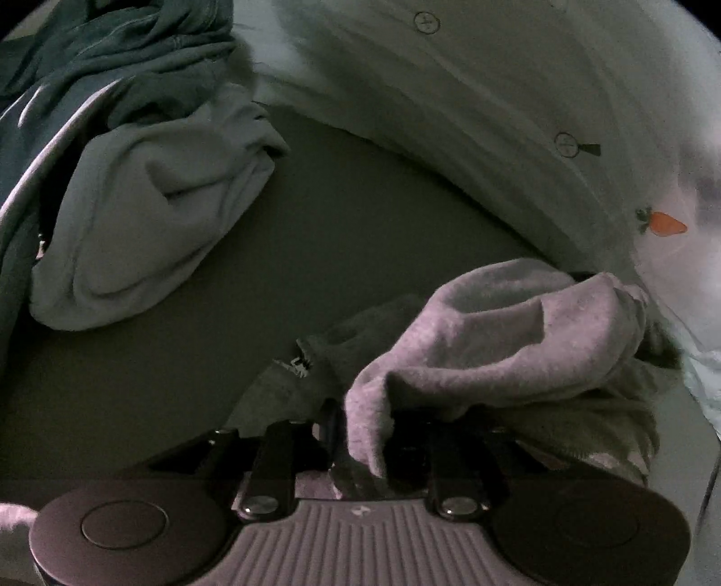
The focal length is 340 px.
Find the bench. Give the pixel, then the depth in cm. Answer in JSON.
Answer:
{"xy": [343, 217], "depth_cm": 22.8}

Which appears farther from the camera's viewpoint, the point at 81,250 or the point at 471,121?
the point at 471,121

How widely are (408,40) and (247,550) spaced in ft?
1.263

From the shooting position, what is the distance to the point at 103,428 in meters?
0.104

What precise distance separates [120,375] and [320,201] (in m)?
0.176

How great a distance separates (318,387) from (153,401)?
0.233ft

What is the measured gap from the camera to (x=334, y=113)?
33.3 cm

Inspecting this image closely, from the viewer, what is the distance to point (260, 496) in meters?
0.063

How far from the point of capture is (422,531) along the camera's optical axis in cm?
5.5

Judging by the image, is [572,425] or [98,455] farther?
[572,425]

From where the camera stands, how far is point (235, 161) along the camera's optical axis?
160 mm

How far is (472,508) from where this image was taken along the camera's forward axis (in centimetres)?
5.9

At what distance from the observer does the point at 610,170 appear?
0.239 meters

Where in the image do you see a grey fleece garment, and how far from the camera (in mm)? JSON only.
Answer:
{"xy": [518, 343], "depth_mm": 116}

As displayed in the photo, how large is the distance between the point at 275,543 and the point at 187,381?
0.329 feet

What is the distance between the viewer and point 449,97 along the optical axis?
0.885 feet

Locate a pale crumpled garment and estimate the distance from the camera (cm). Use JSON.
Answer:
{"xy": [149, 217], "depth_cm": 12.2}

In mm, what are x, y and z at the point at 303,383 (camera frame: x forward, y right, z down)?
(138, -23, 23)

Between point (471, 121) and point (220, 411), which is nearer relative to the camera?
point (220, 411)

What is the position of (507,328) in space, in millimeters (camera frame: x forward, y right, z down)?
(115, 54, 0)
